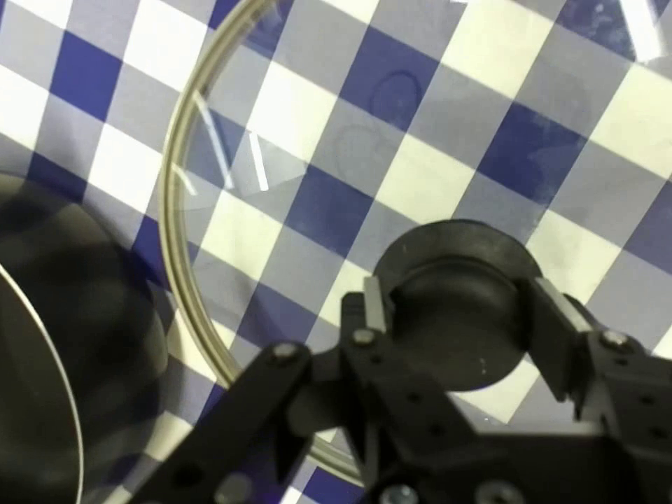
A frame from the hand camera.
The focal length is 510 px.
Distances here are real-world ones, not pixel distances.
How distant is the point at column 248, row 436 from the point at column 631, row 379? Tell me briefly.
Looks like 3.0 inches.
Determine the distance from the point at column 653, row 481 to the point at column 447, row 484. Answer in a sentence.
It's about 1.2 inches.
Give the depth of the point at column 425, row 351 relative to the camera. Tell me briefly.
Estimated at 5.9 inches.
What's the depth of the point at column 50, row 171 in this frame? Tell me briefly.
Close to 13.8 inches.
